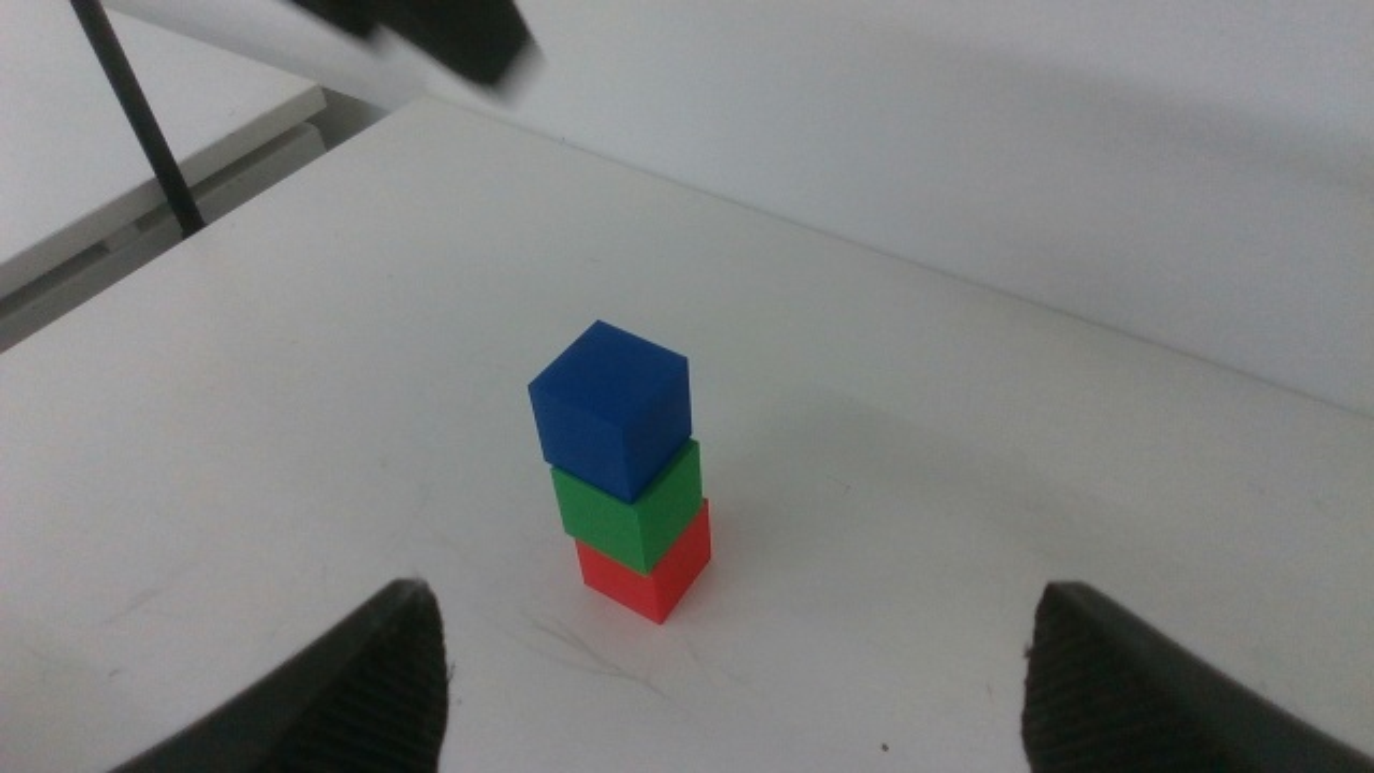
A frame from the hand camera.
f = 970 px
- Someone meant to say 'the left one' of the thin dark rod at 108,46 and the blue cube at 608,396, as the camera sees them, but said 'the right one' by mistake. Which did they intend, the blue cube at 608,396 or the thin dark rod at 108,46?
- the thin dark rod
- In the camera view, does sliding the thin dark rod at 108,46 toward the blue cube at 608,396 mean moving it left or right?
- right
- In a y-up frame laid over the photo, is the y component of the offset vector from the thin dark rod at 108,46 toward the blue cube at 608,396 positive or negative?
- negative
- If the two were slid sideways, each keeping its distance from the camera, until they overlapped in the picture, which of the thin dark rod at 108,46 or the green cube at 632,529 would be on top?
- the green cube
- If you crop this photo a little at a time from the top edge, which of the thin dark rod at 108,46 or the green cube at 632,529 gets cut off first?
- the thin dark rod
- Working up from the photo's lower edge, would the blue cube at 608,396 be met sooner than the green cube at 632,529?
- no
